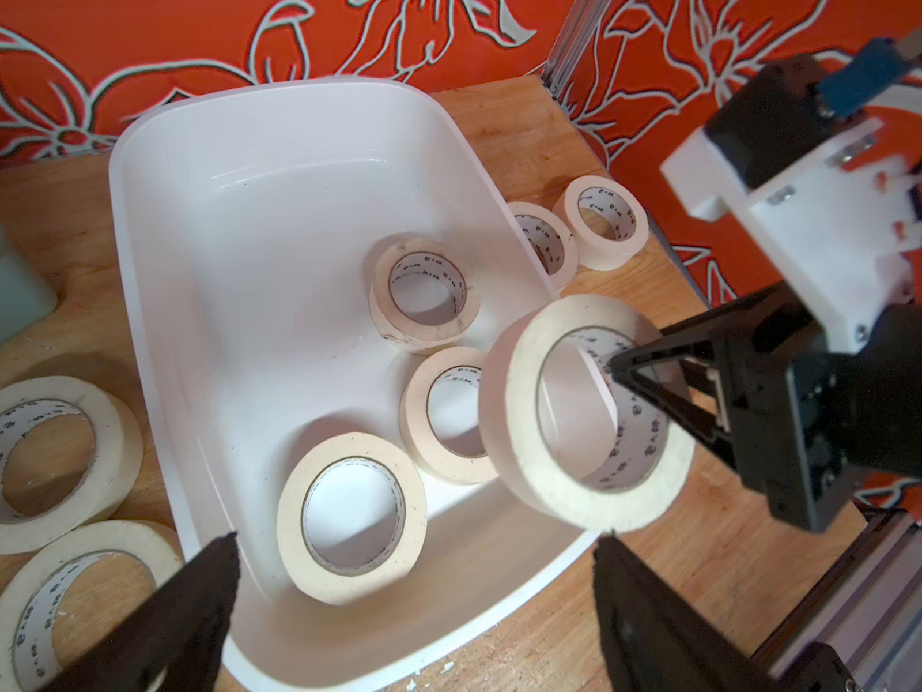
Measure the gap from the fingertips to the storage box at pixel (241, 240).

39.2 cm.

